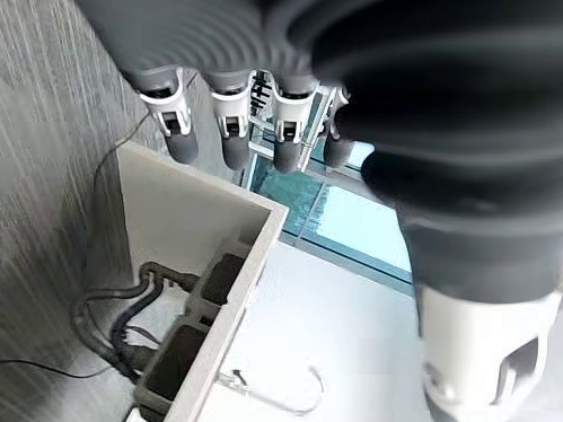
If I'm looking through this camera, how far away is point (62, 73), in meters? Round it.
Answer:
I'd say 0.78 m.
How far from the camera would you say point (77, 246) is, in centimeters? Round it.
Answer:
About 109 cm from the camera.
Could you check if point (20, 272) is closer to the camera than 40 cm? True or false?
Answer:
False.
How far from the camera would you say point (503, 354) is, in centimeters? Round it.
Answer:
Maybe 6 cm.
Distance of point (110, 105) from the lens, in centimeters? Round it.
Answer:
It's roughly 97 cm from the lens.
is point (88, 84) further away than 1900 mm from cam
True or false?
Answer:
False.
